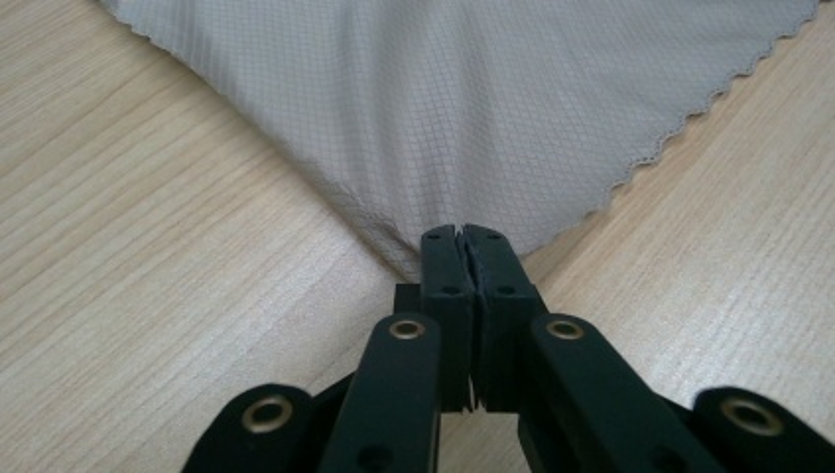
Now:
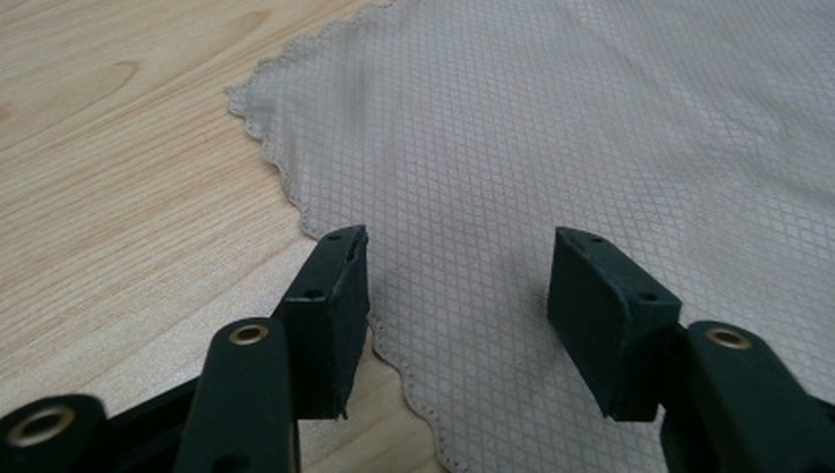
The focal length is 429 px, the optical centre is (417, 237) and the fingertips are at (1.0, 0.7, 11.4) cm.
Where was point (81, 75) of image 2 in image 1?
out of view
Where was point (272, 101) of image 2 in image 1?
out of view
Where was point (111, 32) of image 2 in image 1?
out of view
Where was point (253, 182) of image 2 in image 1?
[106, 43]
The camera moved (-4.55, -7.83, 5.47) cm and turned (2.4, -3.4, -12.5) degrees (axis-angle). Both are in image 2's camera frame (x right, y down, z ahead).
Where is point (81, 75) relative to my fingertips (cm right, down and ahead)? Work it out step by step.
Same point in image 1: out of view, so can't triangulate
Depth by eye ≈ 14.9 cm
Right of the camera = (x − centre x) × depth / focal length = (81 − 417) × 14.9 / 429 = -11.7 cm
Down from the camera = (y − centre y) × depth / focal length = (75 − 237) × 14.9 / 429 = -5.6 cm
From the fingertips = (right, down, depth) − fingertips = (-11.7, -5.6, 14.9) − (1.0, 0.7, 11.4) = (-12.7, -6.3, 3.5) cm
Between the fingers? no
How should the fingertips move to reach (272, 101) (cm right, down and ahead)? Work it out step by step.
Same point in image 1: out of view, so can't triangulate
Depth by eye ≈ 14.3 cm
Right of the camera = (x − centre x) × depth / focal length = (272 − 417) × 14.3 / 429 = -4.8 cm
Down from the camera = (y − centre y) × depth / focal length = (101 − 237) × 14.3 / 429 = -4.5 cm
From the fingertips = (right, down, depth) − fingertips = (-4.8, -4.5, 14.3) − (1.0, 0.7, 11.4) = (-5.8, -5.2, 2.9) cm
Between the fingers? no
